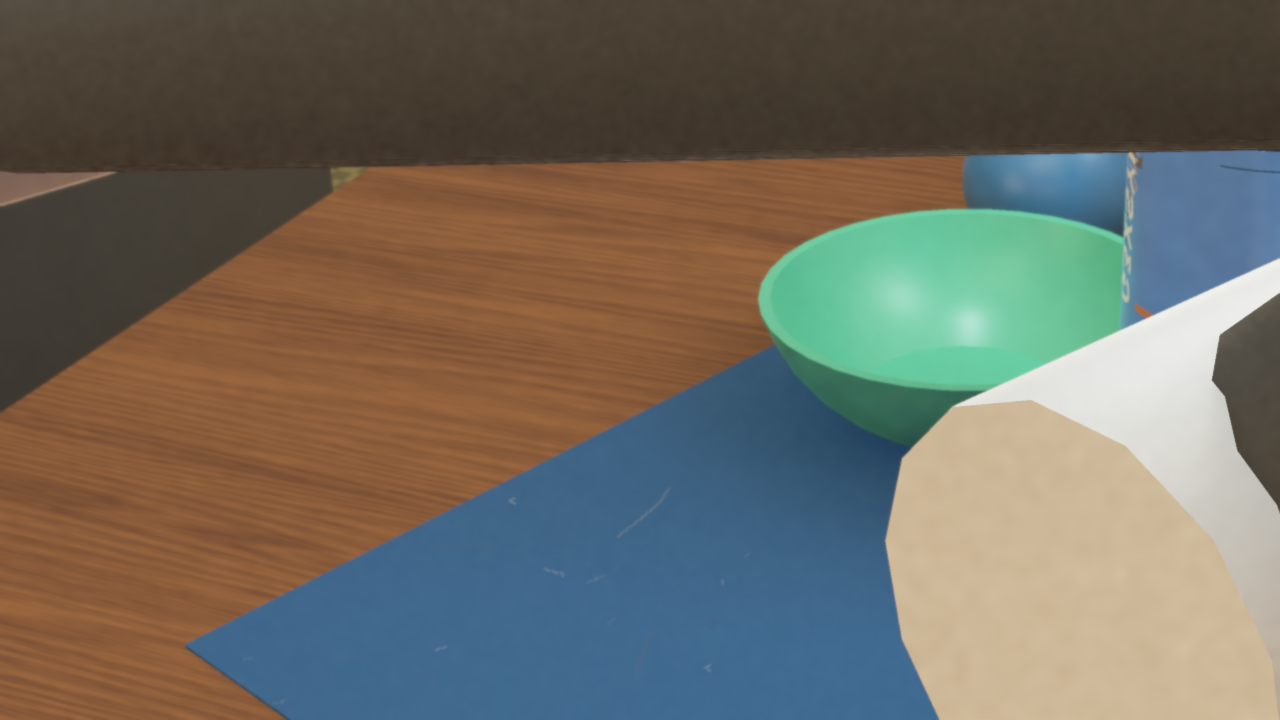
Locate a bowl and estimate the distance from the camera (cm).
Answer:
(937, 309), 58.8 cm

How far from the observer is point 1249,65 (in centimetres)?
19.0

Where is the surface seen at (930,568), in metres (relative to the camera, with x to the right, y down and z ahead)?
(0.037, 0.026, 0.267)

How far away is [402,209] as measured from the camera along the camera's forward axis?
70.7cm

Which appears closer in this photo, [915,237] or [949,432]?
[949,432]

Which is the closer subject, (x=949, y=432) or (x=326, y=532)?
(x=949, y=432)

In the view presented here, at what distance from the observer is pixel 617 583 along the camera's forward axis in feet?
1.626

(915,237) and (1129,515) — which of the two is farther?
(915,237)

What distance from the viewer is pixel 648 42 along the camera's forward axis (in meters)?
0.234

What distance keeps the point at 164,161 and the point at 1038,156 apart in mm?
334

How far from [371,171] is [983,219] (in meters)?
0.243

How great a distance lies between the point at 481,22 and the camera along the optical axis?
0.250 meters

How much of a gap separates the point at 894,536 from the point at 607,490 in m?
0.266

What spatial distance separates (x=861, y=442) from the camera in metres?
0.547

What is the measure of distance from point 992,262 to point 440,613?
0.639ft

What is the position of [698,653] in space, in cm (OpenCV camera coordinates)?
(1.3, 6.5, 46.9)

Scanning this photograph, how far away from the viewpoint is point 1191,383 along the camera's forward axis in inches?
9.52

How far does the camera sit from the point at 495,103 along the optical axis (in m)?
0.257
